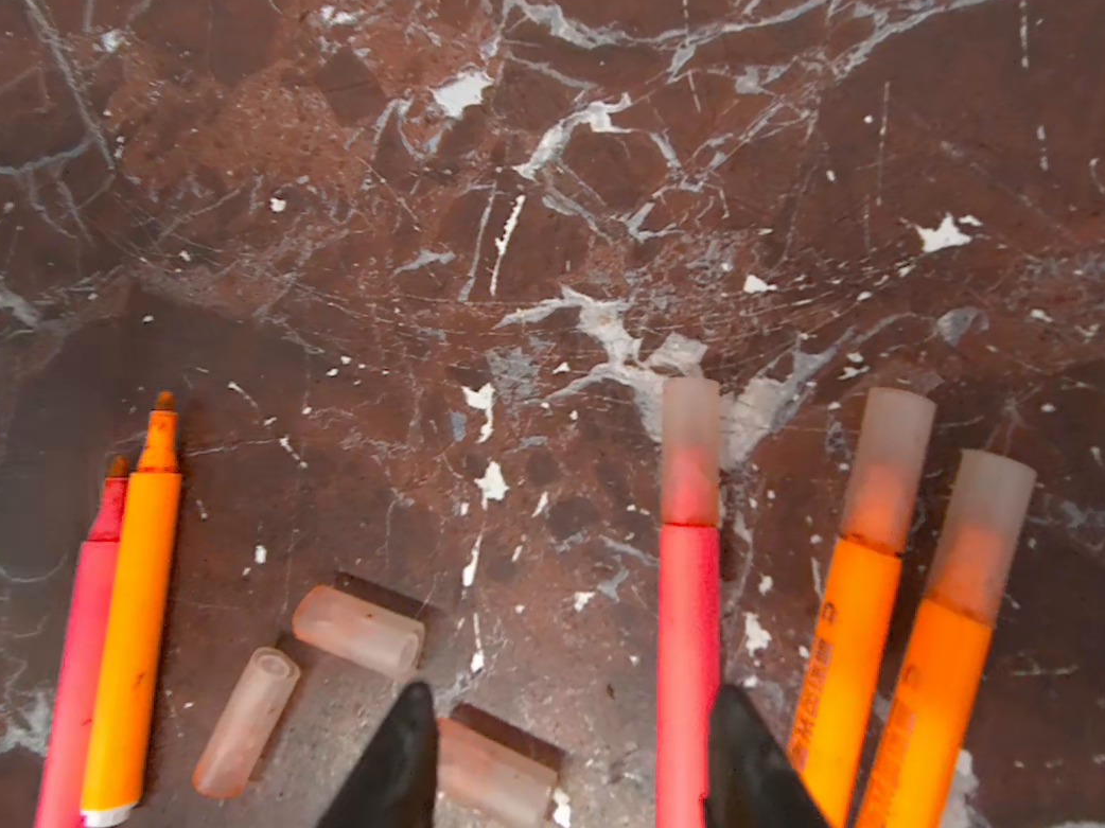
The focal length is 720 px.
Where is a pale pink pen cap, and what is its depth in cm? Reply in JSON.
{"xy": [995, 485], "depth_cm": 16.5}
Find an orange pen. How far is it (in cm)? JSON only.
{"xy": [839, 688], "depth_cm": 16.4}
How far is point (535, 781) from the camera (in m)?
0.184
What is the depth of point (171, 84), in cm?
29.1
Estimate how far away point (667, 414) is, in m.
0.194
